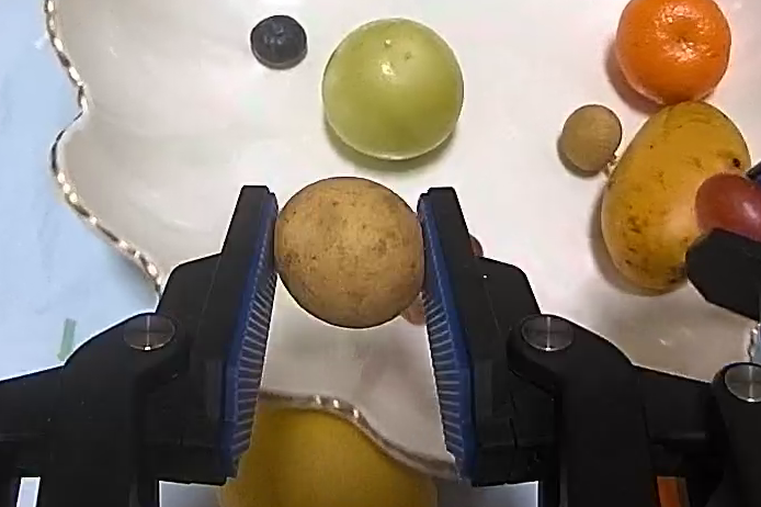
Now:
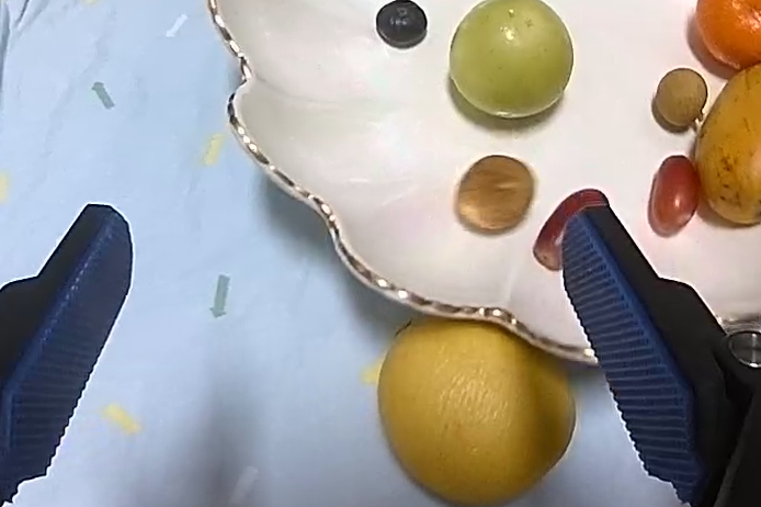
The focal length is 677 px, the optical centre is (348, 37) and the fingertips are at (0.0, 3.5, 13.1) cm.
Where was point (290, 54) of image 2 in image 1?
[145, 75]
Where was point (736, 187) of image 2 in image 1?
[643, 250]
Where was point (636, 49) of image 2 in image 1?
[546, 77]
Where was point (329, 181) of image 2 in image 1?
[172, 225]
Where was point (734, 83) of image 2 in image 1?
[652, 125]
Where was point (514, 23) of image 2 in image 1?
[391, 55]
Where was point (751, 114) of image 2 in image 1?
[667, 165]
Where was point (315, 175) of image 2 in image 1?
[154, 219]
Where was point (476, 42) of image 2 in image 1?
[349, 73]
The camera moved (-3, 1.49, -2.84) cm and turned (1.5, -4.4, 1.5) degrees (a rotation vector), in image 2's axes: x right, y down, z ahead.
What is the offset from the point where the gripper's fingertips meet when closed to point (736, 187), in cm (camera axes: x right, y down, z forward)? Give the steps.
Match in image 1: (643, 250)
Lens distortion: significant, but it mostly cancels in the depth
Corrected for the turn = (643, 250) rotated by (-1.5, 4.4, -1.5) degrees = (716, 269)
Parallax in y = 269 - 187 = 82 px
Pixels from centre = 269 - 37 = 232 px
Depth = (focal length · move down - pixels from centre · move ahead) / parallax = (677 · 1.49 - 232 · (-2.84)) / 82 = (1008.73 - (-658.88)) / 82 = 1667.61 / 82 = 20.3 cm
Right of the camera ≈ 13.4 cm
Down from the camera ≈ 5.2 cm
Offset = (right, down, depth) - fingertips = (13.4, 5.2, 20.3) - (0.0, 3.5, 13.1) = (13.4, 1.7, 7.2) cm
If I closed now, would that point be between the fingertips? no
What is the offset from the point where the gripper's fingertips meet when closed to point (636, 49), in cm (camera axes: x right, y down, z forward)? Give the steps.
Match in image 1: (546, 77)
Lens distortion: significant, but it mostly cancels in the depth
Corrected for the turn = (546, 77) rotated by (-1.5, 4.4, -1.5) degrees = (606, 90)
Parallax in y = 90 - 49 = 41 px
Pixels from centre = 90 - 37 = 53 px
Depth = (focal length · move down - pixels from centre · move ahead) / parallax = (677 · 1.49 - 53 · (-2.84)) / 41 = (1008.73 - (-150.52)) / 41 = 1159.25 / 41 = 28.3 cm
Right of the camera ≈ 12.9 cm
Down from the camera ≈ 0.6 cm
Offset = (right, down, depth) - fingertips = (12.9, 0.6, 28.3) - (0.0, 3.5, 13.1) = (12.9, -2.9, 15.2) cm
If I closed now, would that point be between the fingertips? no
